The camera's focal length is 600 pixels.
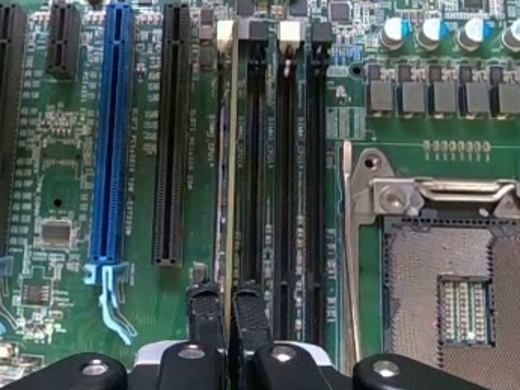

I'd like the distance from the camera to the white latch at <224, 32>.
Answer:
Its depth is about 189 millimetres.
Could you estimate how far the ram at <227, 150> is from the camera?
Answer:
It's 201 millimetres away.
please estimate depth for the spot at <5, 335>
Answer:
Depth: 194 millimetres.
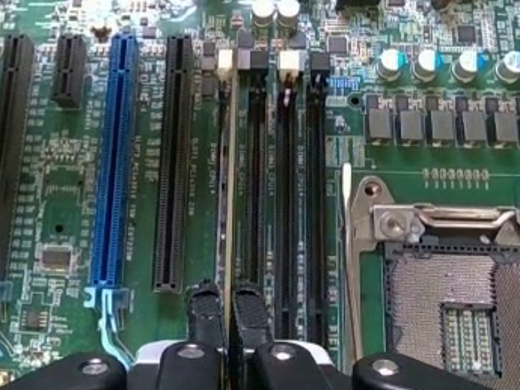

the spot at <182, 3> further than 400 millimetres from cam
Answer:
No.
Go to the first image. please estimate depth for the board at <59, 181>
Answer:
About 199 millimetres from the camera.
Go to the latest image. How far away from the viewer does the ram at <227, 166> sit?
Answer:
Depth: 204 millimetres.
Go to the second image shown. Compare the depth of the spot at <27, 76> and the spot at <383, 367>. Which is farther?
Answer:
I think the spot at <27, 76>.
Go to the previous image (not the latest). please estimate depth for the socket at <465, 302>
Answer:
Approximately 199 millimetres.
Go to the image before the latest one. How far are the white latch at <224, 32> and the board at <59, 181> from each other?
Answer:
Just about 76 millimetres.
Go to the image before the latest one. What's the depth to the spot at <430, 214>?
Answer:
The depth is 201 millimetres.
